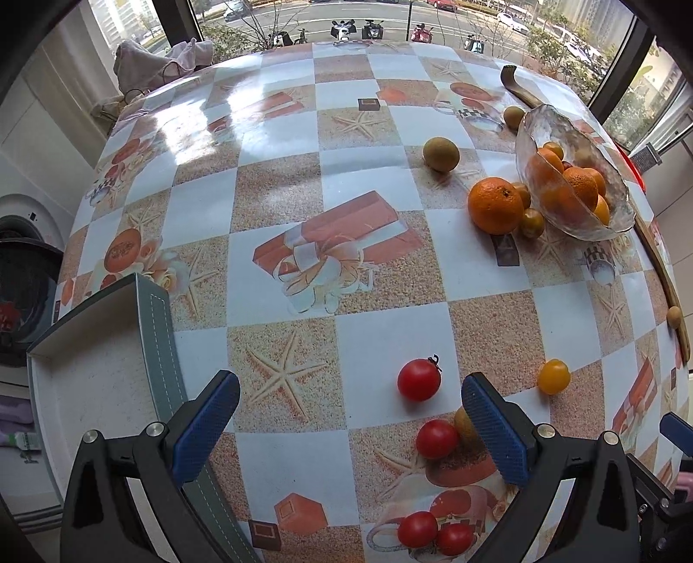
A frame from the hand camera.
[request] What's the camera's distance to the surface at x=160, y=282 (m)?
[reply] 0.158 m.
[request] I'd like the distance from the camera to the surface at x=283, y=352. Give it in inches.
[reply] 5.7 in.
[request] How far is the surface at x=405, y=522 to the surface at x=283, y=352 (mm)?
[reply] 121 mm.
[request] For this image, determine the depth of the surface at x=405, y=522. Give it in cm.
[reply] 10.5 cm.
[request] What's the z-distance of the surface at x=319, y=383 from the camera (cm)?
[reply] 13.9 cm.
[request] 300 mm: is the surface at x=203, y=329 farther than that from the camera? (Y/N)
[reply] N.
